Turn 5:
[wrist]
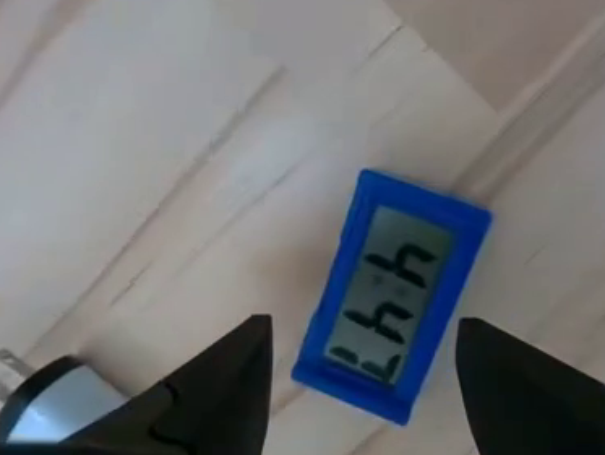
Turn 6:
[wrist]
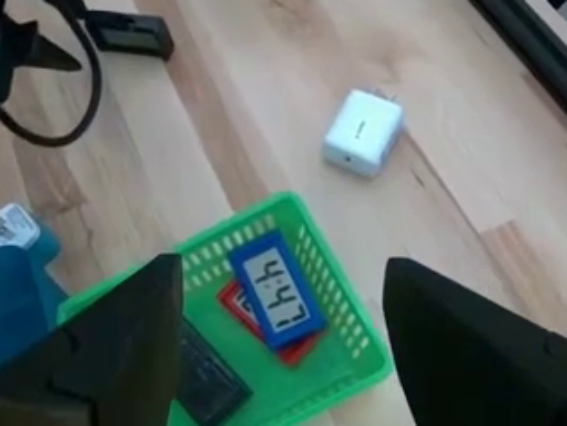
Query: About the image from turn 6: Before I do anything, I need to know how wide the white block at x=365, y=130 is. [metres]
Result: 0.041
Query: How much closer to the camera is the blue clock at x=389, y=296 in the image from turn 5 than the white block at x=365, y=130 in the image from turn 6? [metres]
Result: 0.238
